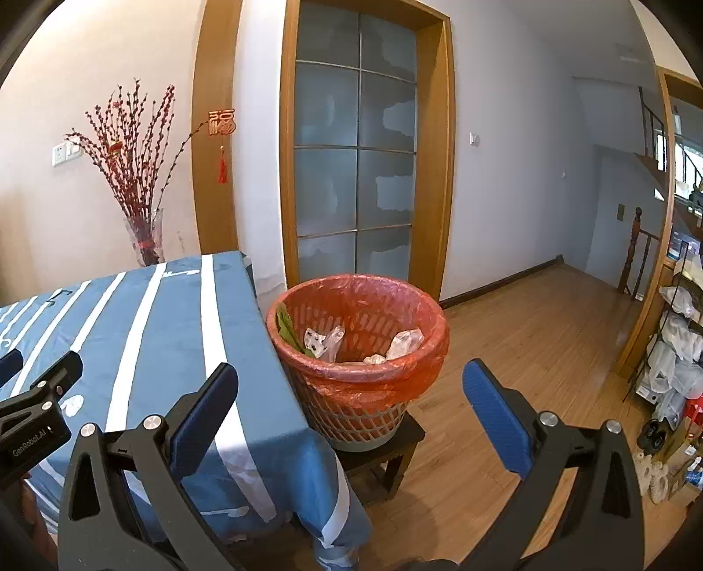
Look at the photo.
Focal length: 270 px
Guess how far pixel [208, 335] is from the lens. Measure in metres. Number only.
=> 0.34
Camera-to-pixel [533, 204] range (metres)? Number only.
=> 2.11
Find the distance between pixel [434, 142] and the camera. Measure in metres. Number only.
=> 1.45
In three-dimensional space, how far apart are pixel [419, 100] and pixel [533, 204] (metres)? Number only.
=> 1.53
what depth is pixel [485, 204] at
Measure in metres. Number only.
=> 1.73
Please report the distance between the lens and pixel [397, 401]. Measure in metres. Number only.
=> 0.31
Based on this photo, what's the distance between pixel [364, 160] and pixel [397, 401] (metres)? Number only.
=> 1.47
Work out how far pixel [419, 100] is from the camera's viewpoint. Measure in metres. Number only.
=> 1.43
